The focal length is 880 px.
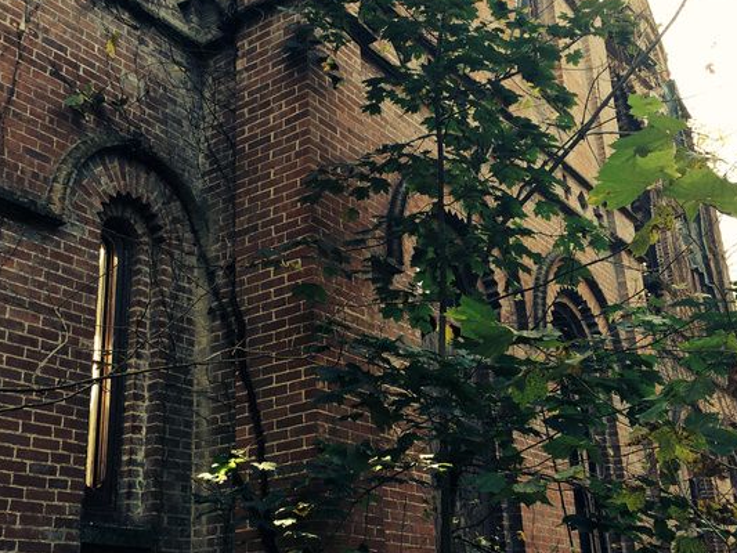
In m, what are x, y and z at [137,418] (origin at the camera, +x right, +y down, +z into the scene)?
(-1.57, 0.97, 6.01)

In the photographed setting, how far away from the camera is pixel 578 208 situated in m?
11.8

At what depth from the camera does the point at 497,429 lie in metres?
4.62

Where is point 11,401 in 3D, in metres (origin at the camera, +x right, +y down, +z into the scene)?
(-2.08, 0.73, 5.14)

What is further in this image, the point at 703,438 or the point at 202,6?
the point at 202,6

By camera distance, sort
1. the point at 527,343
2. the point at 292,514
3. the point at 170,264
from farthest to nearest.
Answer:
1. the point at 170,264
2. the point at 292,514
3. the point at 527,343

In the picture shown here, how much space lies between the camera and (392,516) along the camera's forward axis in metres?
6.12

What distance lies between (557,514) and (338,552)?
4094 mm

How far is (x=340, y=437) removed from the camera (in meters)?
5.80

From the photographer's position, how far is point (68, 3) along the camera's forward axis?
6.28 meters

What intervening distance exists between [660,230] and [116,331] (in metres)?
3.89

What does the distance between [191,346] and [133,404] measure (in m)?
0.68

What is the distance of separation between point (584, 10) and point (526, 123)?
1.01 metres

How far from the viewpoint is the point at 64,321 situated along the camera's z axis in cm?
548

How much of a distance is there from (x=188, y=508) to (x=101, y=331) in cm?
136

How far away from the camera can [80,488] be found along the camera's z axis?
5.35 m

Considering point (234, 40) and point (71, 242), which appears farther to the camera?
point (234, 40)

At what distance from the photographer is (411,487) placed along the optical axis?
6.42 metres

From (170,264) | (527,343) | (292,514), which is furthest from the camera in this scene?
(170,264)

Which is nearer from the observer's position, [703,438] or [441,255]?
[703,438]

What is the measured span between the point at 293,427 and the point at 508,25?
2998mm

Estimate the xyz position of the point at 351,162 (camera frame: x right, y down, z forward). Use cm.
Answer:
(-13, -88, 682)

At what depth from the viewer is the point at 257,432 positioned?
19.3 feet
